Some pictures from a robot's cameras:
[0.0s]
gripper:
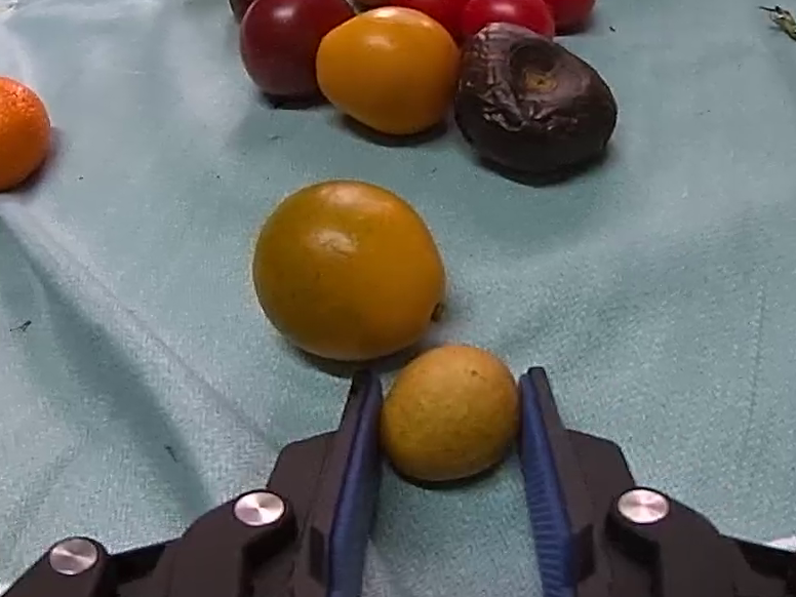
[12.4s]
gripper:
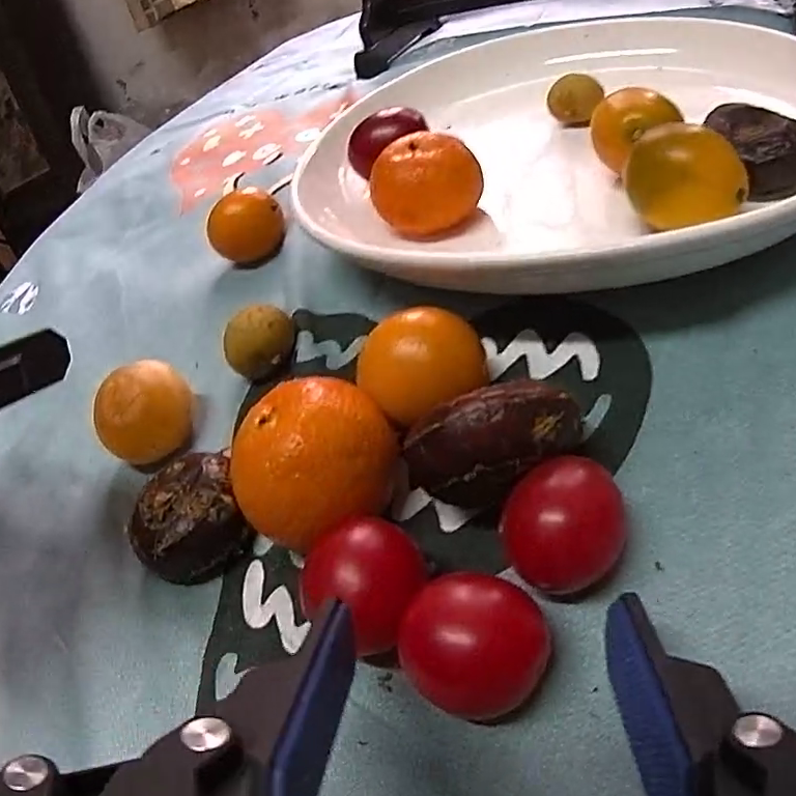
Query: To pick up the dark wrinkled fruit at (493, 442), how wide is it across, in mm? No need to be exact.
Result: 22 mm
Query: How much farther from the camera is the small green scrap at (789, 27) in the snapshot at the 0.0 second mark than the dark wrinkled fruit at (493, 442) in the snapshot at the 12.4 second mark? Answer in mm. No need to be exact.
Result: 82 mm
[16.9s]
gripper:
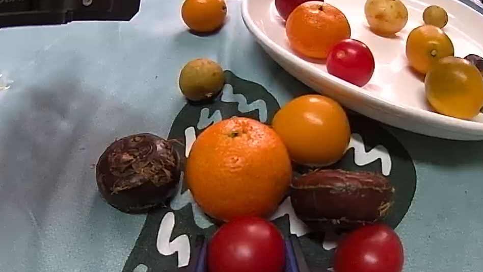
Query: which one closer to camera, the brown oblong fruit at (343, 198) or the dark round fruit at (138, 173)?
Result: The brown oblong fruit
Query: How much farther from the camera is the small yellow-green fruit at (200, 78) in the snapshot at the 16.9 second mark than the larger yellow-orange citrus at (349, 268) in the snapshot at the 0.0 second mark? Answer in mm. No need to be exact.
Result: 63 mm
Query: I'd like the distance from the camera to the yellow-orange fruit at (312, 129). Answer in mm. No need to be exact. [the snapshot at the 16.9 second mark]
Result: 140 mm
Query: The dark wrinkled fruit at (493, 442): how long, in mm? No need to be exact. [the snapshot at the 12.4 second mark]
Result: 39 mm
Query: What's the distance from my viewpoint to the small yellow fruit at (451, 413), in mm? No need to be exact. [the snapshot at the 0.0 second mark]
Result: 107 mm
